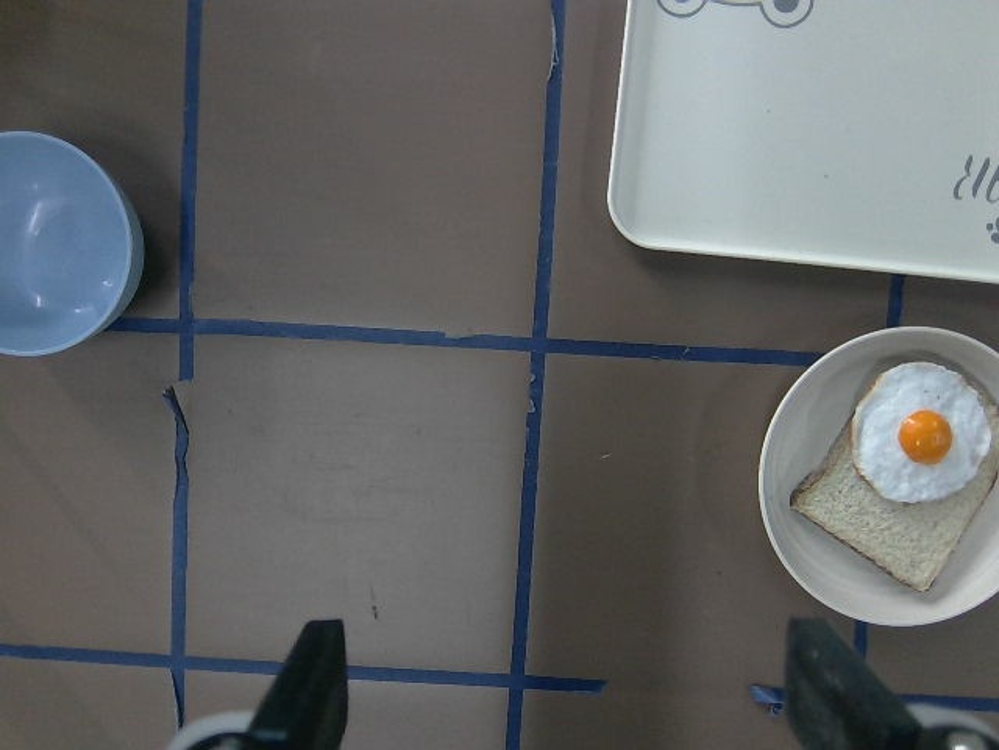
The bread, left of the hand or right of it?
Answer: Right.
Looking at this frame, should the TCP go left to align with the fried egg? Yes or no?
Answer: No.
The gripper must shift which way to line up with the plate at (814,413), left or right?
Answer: Right.
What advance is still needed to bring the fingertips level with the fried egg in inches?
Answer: About 12.1 inches.
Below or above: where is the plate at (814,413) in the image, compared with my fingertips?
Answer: Above.
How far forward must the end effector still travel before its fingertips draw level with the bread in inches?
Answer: About 12.5 inches.
